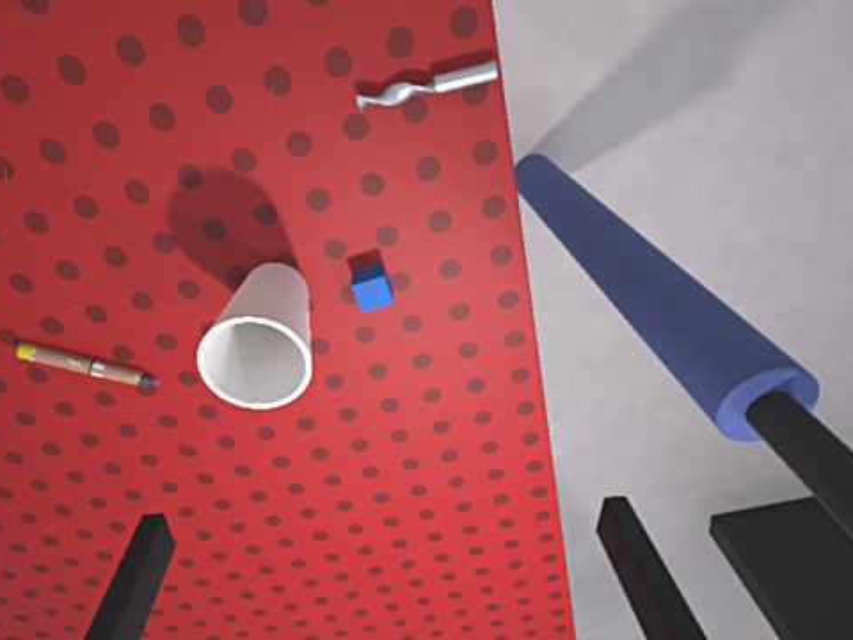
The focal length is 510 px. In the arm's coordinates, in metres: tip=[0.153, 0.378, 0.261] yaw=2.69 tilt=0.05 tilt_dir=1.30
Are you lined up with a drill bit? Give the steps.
Drill bit: pixel (434, 84)
Where the gripper would land: (367, 171)
Offset right in the image ≈ 0.045 m
Offset up in the image ≈ 0.056 m
Image right, in the arm's axes = (cos(yaw), sin(yaw)) = (cos(2.69), sin(2.69)) = (-0.900, 0.436)
Image up, in the arm's axes = (-sin(yaw), cos(yaw)) = (-0.436, -0.900)
Move = offset right · image right + offset up · image up = 0.045 · (-0.900, 0.436) + 0.056 · (-0.436, -0.900) = (-0.065, -0.031) m
Target = tip + move = (0.153, 0.378) + (-0.065, -0.031) = (0.088, 0.347) m
Length of the move = √((-0.065)² + (-0.031)²) = 0.072 m
Lined up (within 0.02 m)? 0.072 ≥ 0.02, so no
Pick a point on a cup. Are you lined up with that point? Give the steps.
Cup: pixel (260, 349)
Where the gripper would land: (367, 171)
Offset right in the image ≈ -0.087 m
Offset up in the image ≈ -0.118 m
Image right, in the arm's axes = (cos(yaw), sin(yaw)) = (cos(2.69), sin(2.69)) = (-0.900, 0.436)
Image up, in the arm's axes = (-sin(yaw), cos(yaw)) = (-0.436, -0.900)
Move = offset right · image right + offset up · image up = -0.087 · (-0.900, 0.436) + (-0.118) · (-0.436, -0.900) = (0.130, 0.068) m
Target = tip + move = (0.153, 0.378) + (0.130, 0.068) = (0.283, 0.446) m
Length of the move = √(0.130² + 0.068²) = 0.147 m
Lined up (within 0.02 m)? 0.147 ≥ 0.02, so no
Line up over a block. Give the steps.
Block: pixel (372, 287)
Where the gripper would land: (367, 171)
Offset right in the image ≈ -0.001 m
Offset up in the image ≈ -0.081 m
Image right, in the arm's axes = (cos(yaw), sin(yaw)) = (cos(2.69), sin(2.69)) = (-0.900, 0.436)
Image up, in the arm's axes = (-sin(yaw), cos(yaw)) = (-0.436, -0.900)
Move = offset right · image right + offset up · image up = -0.001 · (-0.900, 0.436) + (-0.081) · (-0.436, -0.900) = (0.036, 0.072) m
Target = tip + move = (0.153, 0.378) + (0.036, 0.072) = (0.189, 0.450) m
Length of the move = √(0.036² + 0.072²) = 0.080 m
Lined up already (within 0.02 m)? 0.080 ≥ 0.02, so no
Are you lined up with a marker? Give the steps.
Marker: pixel (84, 365)
Where the gripper would land: (367, 171)
Offset right in the image ≈ -0.246 m
Offset up in the image ≈ -0.150 m
Image right, in the arm's axes = (cos(yaw), sin(yaw)) = (cos(2.69), sin(2.69)) = (-0.900, 0.436)
Image up, in the arm's axes = (-sin(yaw), cos(yaw)) = (-0.436, -0.900)
Move = offset right · image right + offset up · image up = -0.246 · (-0.900, 0.436) + (-0.150) · (-0.436, -0.900) = (0.287, 0.028) m
Target = tip + move = (0.153, 0.378) + (0.287, 0.028) = (0.440, 0.406) m
Length of the move = √(0.287² + 0.028²) = 0.288 m
Lined up (within 0.02 m)? 0.288 ≥ 0.02, so no
